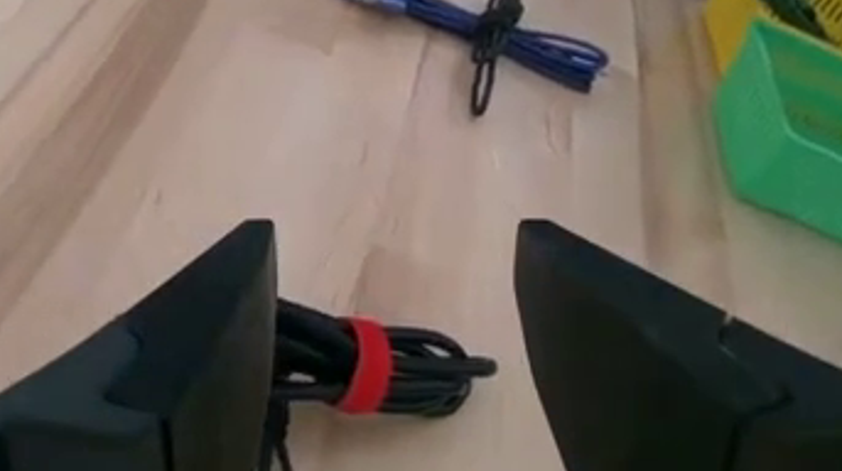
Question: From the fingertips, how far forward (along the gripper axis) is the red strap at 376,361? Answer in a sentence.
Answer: The axial distance from the jaws to the red strap at 376,361 is 0.121 meters.

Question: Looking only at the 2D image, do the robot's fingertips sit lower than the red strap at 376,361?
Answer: No.

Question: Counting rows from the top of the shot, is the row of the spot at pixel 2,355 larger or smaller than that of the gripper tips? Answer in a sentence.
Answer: The row number is larger for the spot at pixel 2,355.

